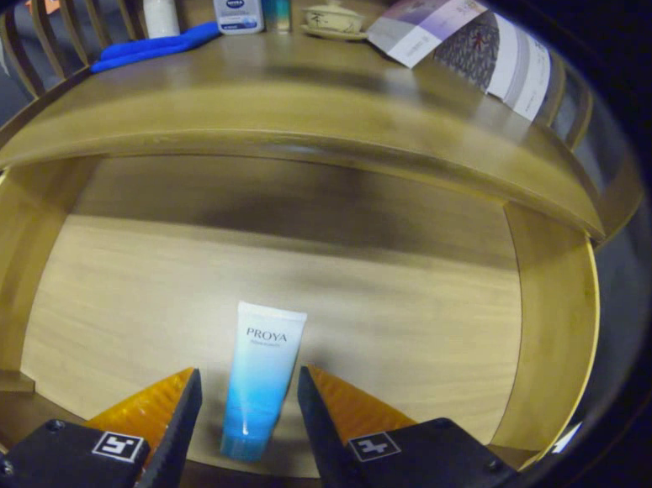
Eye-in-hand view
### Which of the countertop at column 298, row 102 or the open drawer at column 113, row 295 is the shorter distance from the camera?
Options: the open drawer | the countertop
the countertop

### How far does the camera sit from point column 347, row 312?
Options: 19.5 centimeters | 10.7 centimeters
19.5 centimeters

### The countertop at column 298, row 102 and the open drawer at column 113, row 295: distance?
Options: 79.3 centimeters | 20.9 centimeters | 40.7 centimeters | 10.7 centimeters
20.9 centimeters

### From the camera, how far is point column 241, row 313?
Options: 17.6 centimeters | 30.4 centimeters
17.6 centimeters

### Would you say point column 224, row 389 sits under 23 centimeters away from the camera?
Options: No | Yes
Yes

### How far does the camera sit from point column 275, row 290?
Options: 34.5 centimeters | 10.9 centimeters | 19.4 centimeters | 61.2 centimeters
19.4 centimeters

